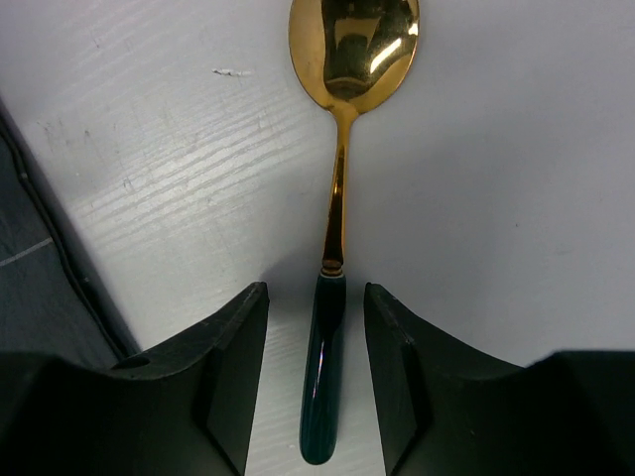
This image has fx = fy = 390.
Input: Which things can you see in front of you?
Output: I can see a gold spoon with a dark green handle, a dark cloth-like item at the left edge, a pale surface and my two black gripper fingers.
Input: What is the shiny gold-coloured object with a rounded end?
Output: It is a spoon.
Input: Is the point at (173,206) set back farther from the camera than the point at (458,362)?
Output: Yep
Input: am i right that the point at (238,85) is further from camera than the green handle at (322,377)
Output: Nope
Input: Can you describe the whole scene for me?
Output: A gold spoon with a dark green handle lies on a pale, slightly marked surface. My two black gripper fingers are on either side of its handle. Part of a dark, cloth-like item with a light line across it shows at the left edge.
